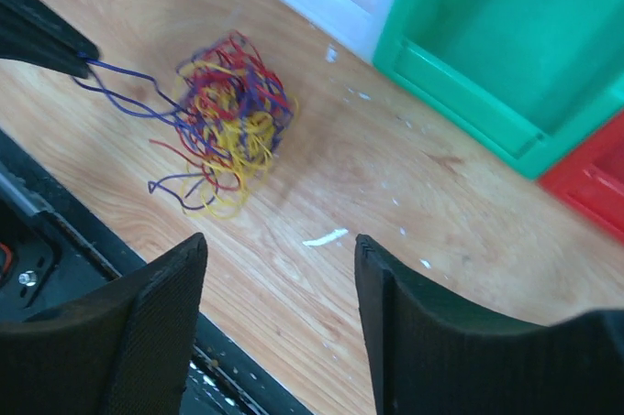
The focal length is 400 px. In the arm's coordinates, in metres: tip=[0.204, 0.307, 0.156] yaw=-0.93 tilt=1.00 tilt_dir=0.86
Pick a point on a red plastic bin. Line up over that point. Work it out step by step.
Red plastic bin: pixel (588, 179)
Going straight down, the gripper lands at: (351, 238)
Error right in the picture ≈ 0.132 m
Error up in the picture ≈ 0.033 m
Picture right, in the arm's axes = (cos(yaw), sin(yaw)) = (cos(-0.93), sin(-0.93)) = (0.598, -0.802)
Picture up, in the arm's axes = (-sin(yaw), cos(yaw)) = (0.802, 0.598)
Move = error right × picture right + error up × picture up = 0.132 × (0.598, -0.802) + 0.033 × (0.802, 0.598) = (0.105, -0.086) m
New position = tip + move = (0.204, 0.307) + (0.105, -0.086) = (0.309, 0.221) m
Distance to move = √(0.105² + (-0.086)²) = 0.136 m
Lined up to begin with (within 0.02 m)? 0.136 ≥ 0.02, so no
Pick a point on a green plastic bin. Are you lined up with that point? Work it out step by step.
Green plastic bin: pixel (526, 52)
Going straight down, the gripper lands at: (351, 238)
Error right in the picture ≈ 0.116 m
Error up in the picture ≈ 0.121 m
Picture right, in the arm's axes = (cos(yaw), sin(yaw)) = (cos(-0.93), sin(-0.93)) = (0.598, -0.802)
Picture up, in the arm's axes = (-sin(yaw), cos(yaw)) = (0.802, 0.598)
Move = error right × picture right + error up × picture up = 0.116 × (0.598, -0.802) + 0.121 × (0.802, 0.598) = (0.166, -0.021) m
New position = tip + move = (0.204, 0.307) + (0.166, -0.021) = (0.370, 0.286) m
Distance to move = √(0.166² + (-0.021)²) = 0.167 m
Lined up (within 0.02 m)? 0.167 ≥ 0.02, so no
